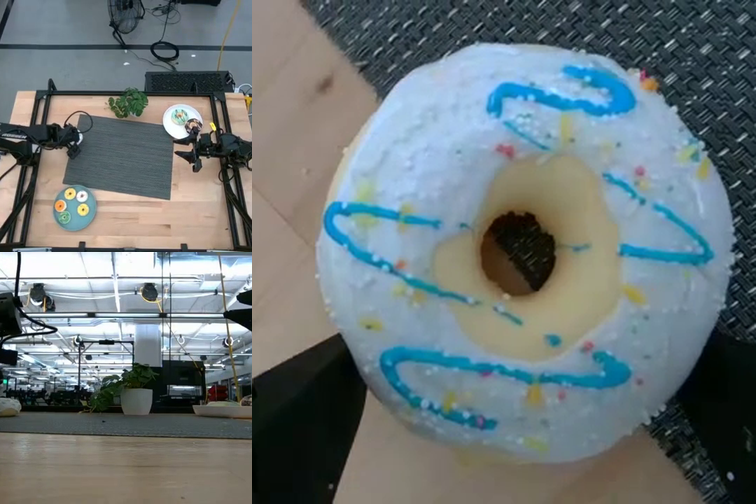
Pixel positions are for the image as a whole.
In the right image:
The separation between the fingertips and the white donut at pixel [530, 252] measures 20 mm.
